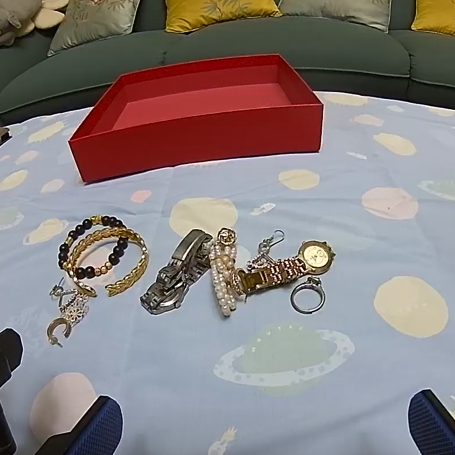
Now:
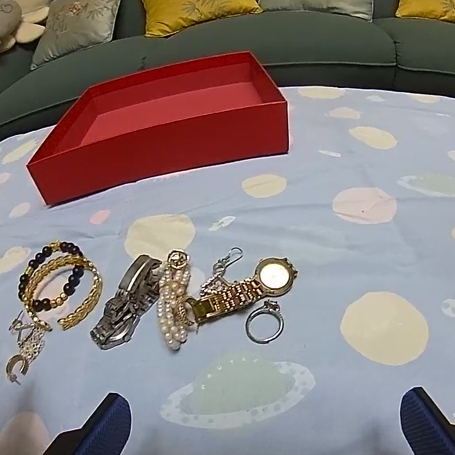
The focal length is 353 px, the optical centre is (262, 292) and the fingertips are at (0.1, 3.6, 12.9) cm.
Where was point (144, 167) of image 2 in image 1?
[182, 153]
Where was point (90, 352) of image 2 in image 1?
[138, 318]
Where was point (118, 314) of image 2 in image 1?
[171, 281]
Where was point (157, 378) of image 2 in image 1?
[208, 341]
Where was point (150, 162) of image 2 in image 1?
[188, 150]
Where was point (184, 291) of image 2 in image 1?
[233, 264]
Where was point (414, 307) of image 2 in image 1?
[436, 291]
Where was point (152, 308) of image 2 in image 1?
[202, 279]
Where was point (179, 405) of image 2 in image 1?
[231, 365]
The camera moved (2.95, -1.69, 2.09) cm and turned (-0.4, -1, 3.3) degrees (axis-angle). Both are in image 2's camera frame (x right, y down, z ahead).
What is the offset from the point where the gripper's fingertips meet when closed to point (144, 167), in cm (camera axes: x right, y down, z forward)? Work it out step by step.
Same point in image 1: (182, 153)
Lens distortion: too large to triangulate
Depth by eye ≈ 28.3 cm
Right of the camera ≈ -10.3 cm
Down from the camera ≈ -10.9 cm
Offset = (right, down, depth) − fingertips = (-10.3, -10.9, 28.3) − (0.1, 3.6, 12.9) = (-10.4, -14.5, 15.4) cm
Between the fingers? no
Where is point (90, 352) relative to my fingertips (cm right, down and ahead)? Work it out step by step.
Same point in image 1: (138, 318)
Lens distortion: too large to triangulate
Depth by eye ≈ 18.5 cm
Right of the camera ≈ -10.0 cm
Down from the camera ≈ 3.5 cm
Offset = (right, down, depth) − fingertips = (-10.0, 3.5, 18.5) − (0.1, 3.6, 12.9) = (-10.1, -0.1, 5.6) cm
Between the fingers? no
